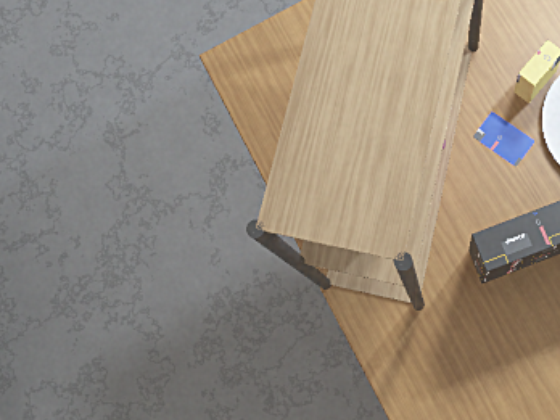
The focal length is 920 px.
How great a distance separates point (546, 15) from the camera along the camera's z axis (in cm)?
149.3

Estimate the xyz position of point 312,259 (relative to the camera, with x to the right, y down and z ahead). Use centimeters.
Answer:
(4.3, 6.4, 120.0)

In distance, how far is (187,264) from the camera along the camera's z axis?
2361 millimetres

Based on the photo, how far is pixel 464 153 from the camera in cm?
147.7

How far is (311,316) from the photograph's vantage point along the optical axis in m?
2.29

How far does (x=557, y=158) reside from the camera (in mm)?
1433

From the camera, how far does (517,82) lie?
1.43 metres

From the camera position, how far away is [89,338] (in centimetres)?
237.1

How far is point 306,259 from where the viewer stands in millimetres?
1202

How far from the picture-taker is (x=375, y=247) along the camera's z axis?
35.75 inches

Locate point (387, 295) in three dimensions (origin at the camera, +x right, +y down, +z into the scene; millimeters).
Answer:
(168, 133, 1454)
